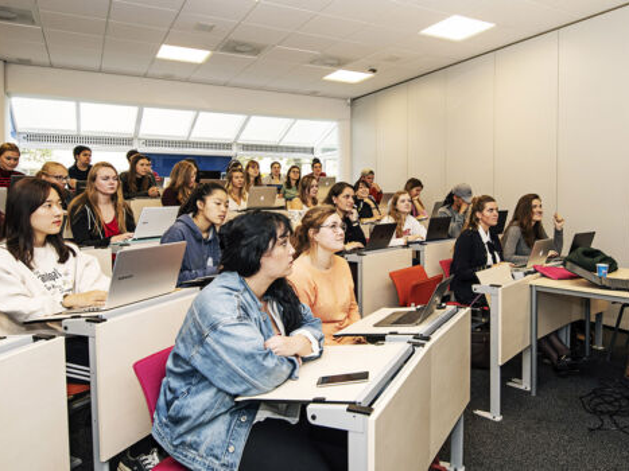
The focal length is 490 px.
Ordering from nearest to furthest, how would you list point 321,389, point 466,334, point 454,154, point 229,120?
1. point 321,389
2. point 466,334
3. point 454,154
4. point 229,120

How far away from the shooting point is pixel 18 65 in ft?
23.4

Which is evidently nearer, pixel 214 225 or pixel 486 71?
pixel 214 225

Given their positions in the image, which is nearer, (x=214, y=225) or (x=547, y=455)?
(x=547, y=455)

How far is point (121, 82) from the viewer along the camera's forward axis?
25.4 ft

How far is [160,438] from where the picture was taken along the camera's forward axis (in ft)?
4.81

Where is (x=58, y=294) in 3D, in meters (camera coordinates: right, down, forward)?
(-1.18, 0.27, 2.34)

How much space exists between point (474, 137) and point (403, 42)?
5.29 ft

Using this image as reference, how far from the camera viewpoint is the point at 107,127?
10023 mm

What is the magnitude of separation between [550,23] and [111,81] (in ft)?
20.5

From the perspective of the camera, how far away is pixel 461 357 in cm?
212

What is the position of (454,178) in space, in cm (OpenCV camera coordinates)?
(203, -83, 689)

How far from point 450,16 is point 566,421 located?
13.5 feet

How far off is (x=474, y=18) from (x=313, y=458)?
16.5 ft

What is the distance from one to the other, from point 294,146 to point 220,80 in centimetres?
389

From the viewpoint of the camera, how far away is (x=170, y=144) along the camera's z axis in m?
10.5

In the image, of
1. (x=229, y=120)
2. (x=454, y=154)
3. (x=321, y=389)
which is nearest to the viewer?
(x=321, y=389)

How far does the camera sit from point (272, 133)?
11.3 meters

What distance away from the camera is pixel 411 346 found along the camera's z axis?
5.56 ft

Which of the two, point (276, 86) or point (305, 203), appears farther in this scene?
point (276, 86)

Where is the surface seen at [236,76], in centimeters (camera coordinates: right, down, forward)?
(-122, -251, 775)

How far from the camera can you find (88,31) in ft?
18.7

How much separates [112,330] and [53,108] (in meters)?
8.85
